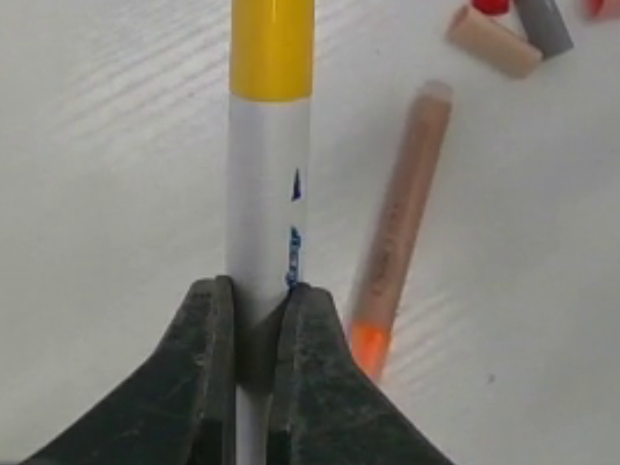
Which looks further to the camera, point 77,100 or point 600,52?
point 600,52

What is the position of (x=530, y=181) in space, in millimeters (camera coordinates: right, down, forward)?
(73, -17, 301)

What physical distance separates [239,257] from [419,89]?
164 mm

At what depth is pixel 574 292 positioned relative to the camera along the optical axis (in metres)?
0.303

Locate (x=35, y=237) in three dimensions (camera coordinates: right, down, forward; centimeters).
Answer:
(-7.6, 0.1, 25.0)

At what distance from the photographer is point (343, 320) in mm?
277

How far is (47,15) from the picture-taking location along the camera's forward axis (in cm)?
25.4

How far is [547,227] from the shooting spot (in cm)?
30.1

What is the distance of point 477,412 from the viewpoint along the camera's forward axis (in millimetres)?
290

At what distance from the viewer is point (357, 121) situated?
0.282 metres

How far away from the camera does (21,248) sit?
0.815 feet

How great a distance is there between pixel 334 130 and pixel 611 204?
0.103m

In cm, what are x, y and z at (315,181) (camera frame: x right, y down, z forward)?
(0.2, -1.6, 27.6)

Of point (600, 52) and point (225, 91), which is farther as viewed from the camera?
point (600, 52)

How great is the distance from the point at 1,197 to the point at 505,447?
0.173 metres

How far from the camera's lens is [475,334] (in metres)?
0.291

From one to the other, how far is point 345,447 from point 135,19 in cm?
20.4

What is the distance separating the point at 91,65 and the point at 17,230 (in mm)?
51

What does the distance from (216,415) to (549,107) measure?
0.783 feet

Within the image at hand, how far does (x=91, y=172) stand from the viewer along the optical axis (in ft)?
0.838
